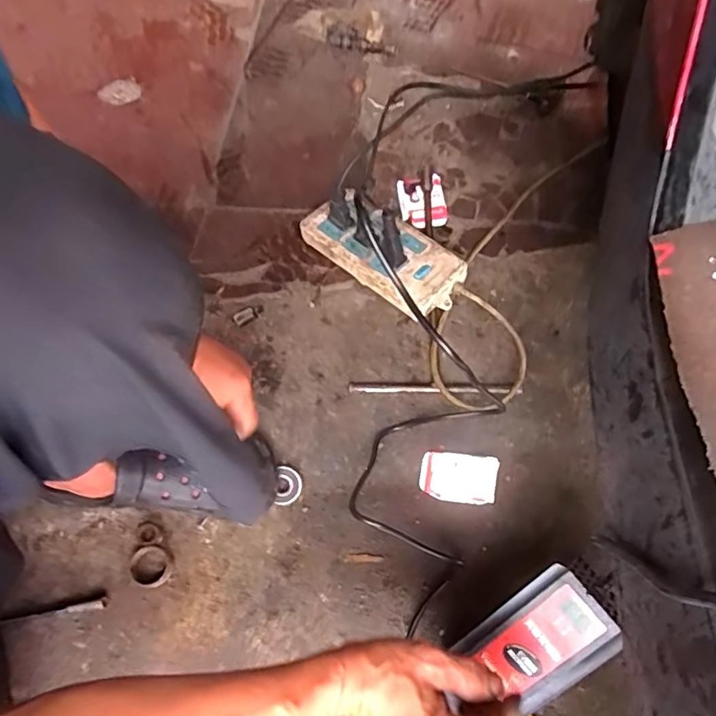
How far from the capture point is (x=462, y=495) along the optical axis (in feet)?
1.809

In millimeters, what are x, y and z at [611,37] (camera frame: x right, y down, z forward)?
(249, -304, 544)

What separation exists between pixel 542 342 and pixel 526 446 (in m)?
0.125

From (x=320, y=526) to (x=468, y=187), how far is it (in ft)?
1.547

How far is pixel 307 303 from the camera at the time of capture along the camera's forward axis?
65.3 cm

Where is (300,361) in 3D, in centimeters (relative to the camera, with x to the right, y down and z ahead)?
(-6.3, 0.9, 62.6)

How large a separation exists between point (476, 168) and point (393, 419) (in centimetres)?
37.6

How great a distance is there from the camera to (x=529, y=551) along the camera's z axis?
524 millimetres

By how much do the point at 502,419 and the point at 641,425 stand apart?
1.081ft

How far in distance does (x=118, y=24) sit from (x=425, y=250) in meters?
0.686

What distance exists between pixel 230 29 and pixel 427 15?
0.314m

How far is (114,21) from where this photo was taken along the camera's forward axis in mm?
972

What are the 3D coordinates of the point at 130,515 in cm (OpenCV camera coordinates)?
(-24.3, 17.5, 58.3)

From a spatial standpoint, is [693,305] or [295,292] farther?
[295,292]

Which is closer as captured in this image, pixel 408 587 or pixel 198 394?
pixel 198 394

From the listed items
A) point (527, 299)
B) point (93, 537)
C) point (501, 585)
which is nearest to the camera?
point (501, 585)

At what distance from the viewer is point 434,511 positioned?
55.9cm

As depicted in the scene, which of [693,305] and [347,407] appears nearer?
[693,305]

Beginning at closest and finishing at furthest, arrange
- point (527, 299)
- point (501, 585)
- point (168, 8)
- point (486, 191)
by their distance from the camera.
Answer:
1. point (501, 585)
2. point (527, 299)
3. point (486, 191)
4. point (168, 8)

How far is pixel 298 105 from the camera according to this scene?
848 millimetres

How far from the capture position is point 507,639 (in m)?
0.405

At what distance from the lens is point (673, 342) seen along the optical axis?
22.8 cm

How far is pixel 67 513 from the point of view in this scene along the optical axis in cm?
57.9
